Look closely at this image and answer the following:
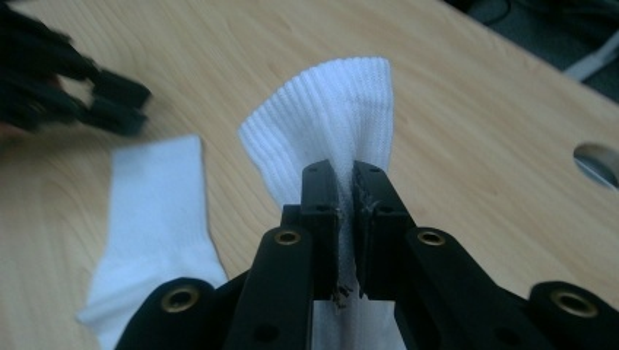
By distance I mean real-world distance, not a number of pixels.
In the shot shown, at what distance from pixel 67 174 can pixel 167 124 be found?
87 millimetres

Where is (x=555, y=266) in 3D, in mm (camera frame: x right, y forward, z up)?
(181, 231, -67)

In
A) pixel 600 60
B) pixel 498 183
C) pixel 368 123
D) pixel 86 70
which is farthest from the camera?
pixel 600 60

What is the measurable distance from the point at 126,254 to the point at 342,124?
199 millimetres

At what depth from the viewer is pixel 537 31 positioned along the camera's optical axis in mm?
1409

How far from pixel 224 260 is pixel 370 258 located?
0.560 feet

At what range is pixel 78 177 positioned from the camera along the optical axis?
255mm

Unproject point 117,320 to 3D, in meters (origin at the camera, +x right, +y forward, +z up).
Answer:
(-0.122, 0.201, -0.093)

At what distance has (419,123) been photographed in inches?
11.81

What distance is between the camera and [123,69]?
32.5cm

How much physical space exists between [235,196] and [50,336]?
0.469 feet

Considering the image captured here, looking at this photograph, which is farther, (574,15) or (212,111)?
(574,15)

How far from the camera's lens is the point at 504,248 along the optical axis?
0.237m

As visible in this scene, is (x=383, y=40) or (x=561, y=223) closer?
(x=561, y=223)

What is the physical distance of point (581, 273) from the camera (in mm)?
229

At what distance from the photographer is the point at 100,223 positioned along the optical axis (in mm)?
235

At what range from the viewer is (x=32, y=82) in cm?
19.4
